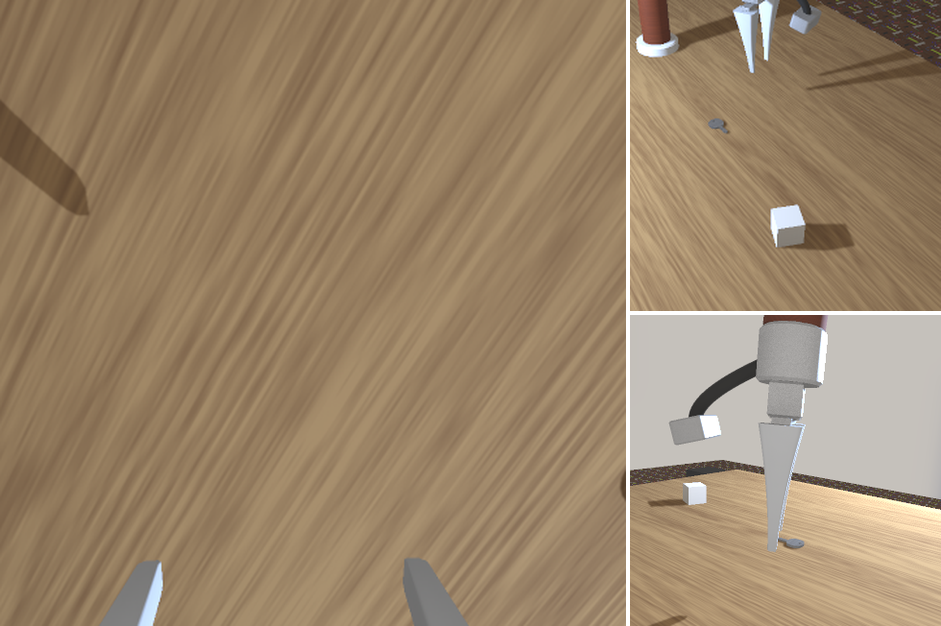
Q1. Tell me the distance from the camera to the spot at pixel (429, 109).
A1. ~14.9 cm

Q2. What's the camera's distance to the spot at pixel (396, 24)?
A2. ~14.3 cm

Q3. How far would I have to move to get from the spot at pixel (102, 581) to the spot at pixel (603, 188) in a straight line?
A3. ~20.6 cm

Q4. What depth does the camera see the spot at pixel (37, 491) at?
A4. ~17.1 cm

Q5. How much distance separates the camera from the spot at pixel (578, 168)?
A5. ~15.5 cm

